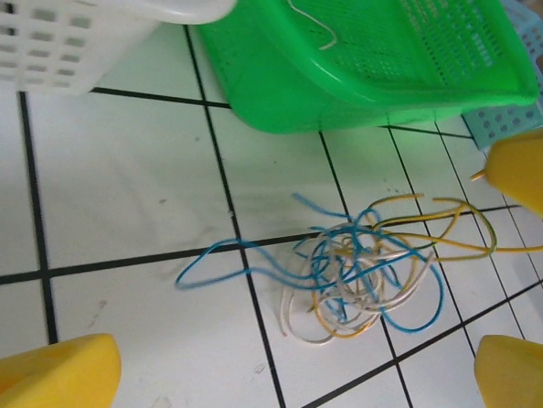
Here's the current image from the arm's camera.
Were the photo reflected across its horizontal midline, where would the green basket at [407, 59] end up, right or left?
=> right
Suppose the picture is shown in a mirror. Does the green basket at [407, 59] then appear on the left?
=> yes
